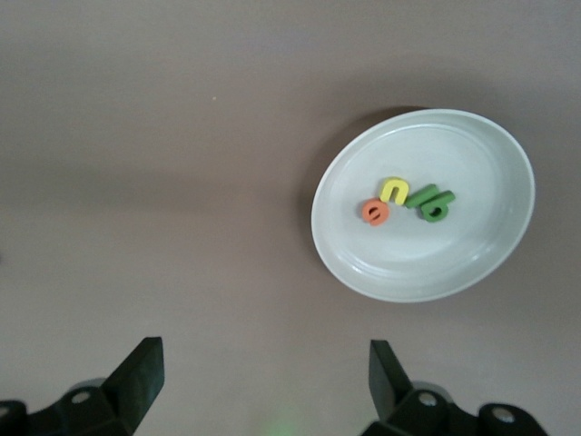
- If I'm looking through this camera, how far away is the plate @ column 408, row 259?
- Around 36.7 cm
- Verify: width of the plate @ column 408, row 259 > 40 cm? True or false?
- False
